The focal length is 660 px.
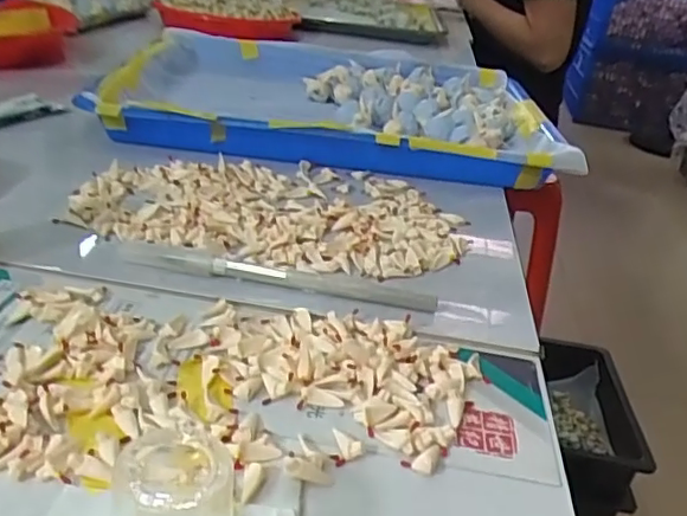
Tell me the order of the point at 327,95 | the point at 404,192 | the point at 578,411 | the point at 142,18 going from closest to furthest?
the point at 404,192 → the point at 327,95 → the point at 142,18 → the point at 578,411

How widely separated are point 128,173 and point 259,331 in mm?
162

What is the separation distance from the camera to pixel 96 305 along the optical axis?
27.6 centimetres

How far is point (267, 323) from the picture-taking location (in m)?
0.273

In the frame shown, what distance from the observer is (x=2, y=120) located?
437 mm

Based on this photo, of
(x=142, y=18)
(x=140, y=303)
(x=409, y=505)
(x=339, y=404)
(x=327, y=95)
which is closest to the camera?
(x=409, y=505)

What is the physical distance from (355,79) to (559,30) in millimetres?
822

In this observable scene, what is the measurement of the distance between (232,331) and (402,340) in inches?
2.74

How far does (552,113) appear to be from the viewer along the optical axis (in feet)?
5.057

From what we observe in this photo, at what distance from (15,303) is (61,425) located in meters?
0.073

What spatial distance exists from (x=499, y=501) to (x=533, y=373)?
0.076 m

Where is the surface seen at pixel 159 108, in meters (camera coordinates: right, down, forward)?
(-0.115, -0.094, 0.415)

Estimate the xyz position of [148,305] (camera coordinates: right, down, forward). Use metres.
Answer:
(-0.083, 0.020, 0.282)

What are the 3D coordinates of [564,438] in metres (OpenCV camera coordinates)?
(0.381, 0.312, 1.144)

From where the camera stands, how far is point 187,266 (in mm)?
298

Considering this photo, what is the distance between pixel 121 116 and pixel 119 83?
0.081 m

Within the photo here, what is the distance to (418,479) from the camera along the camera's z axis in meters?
0.213

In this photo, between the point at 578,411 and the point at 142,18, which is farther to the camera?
the point at 578,411

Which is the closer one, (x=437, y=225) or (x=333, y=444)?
(x=333, y=444)

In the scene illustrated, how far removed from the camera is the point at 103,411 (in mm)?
219

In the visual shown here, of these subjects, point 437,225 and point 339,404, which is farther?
point 437,225

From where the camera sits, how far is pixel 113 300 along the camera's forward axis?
0.281 meters

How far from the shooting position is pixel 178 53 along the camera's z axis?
23.83 inches
